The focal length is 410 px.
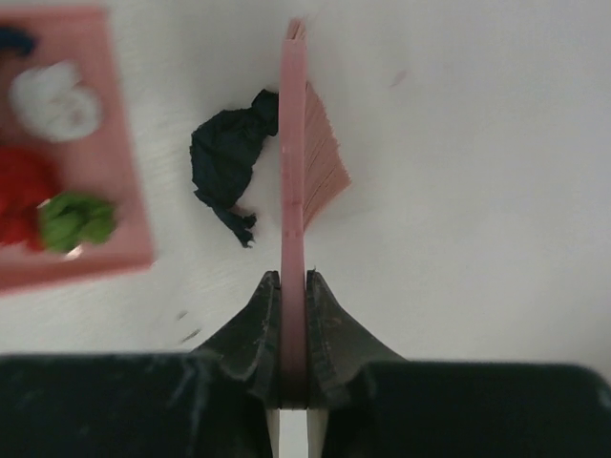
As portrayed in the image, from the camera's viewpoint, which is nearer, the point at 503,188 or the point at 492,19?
the point at 492,19

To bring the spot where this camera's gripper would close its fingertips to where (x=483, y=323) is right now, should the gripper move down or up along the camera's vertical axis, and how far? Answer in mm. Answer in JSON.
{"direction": "down", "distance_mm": 55}

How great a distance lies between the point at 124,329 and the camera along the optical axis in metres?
0.259

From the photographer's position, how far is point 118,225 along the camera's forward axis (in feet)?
0.797

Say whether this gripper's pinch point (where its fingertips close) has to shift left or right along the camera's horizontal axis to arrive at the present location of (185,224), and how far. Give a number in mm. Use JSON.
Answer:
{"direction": "left", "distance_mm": 70}

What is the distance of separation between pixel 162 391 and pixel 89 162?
9.21 inches

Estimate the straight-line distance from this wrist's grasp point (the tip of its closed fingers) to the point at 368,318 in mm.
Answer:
163

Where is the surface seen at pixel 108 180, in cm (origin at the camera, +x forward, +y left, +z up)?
(23.6, 11.4, 2.8)

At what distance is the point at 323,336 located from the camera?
0.284 feet

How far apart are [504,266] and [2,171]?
33.3 cm

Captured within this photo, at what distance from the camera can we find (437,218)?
29.1 centimetres

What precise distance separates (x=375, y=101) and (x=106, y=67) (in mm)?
158

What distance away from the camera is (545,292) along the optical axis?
12.94 inches

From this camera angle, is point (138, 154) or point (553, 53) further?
point (553, 53)

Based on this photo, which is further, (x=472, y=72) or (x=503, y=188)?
(x=503, y=188)

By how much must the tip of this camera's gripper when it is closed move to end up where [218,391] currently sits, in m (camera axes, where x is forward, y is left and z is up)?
(-0.114, 0.004, 0.005)

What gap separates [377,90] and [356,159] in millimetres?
45

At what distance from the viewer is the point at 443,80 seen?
0.268 m

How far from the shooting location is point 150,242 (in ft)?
0.819

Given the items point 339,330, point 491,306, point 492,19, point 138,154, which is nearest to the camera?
point 339,330

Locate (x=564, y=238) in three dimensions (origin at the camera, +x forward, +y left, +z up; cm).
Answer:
(32.0, -20.0, -0.7)

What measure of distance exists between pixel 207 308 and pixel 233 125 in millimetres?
118

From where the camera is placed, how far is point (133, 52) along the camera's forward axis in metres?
0.224

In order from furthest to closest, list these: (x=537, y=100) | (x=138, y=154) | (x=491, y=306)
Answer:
(x=491, y=306), (x=537, y=100), (x=138, y=154)

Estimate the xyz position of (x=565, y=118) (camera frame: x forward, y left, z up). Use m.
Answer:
(0.295, -0.185, 0.079)

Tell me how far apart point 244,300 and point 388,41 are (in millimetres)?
187

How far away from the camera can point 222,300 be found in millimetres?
269
